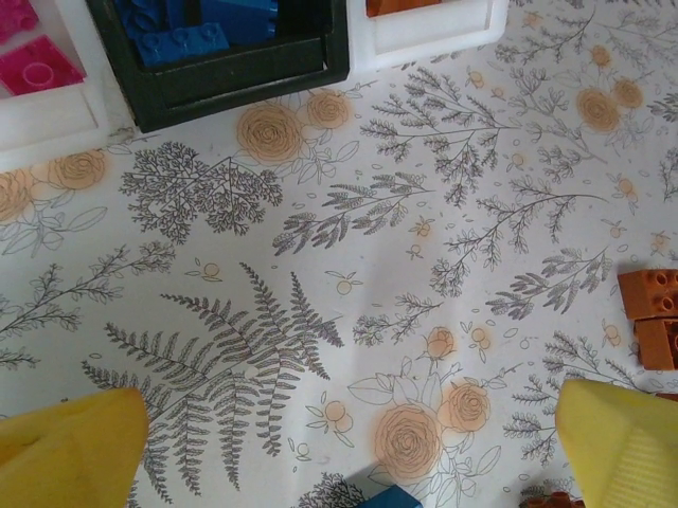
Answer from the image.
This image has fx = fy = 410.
If the hand sits mid-frame, which side of it, right or left, has less room to spare because of the small blue plastic brick @ (182,42)? left
After rotating the picture a whole turn, is the pink brick @ (36,66) on the left or right of the small blue plastic brick @ (182,42)? left
Is more or less of the pink brick @ (36,66) found on the photo's left half than on its right half? more
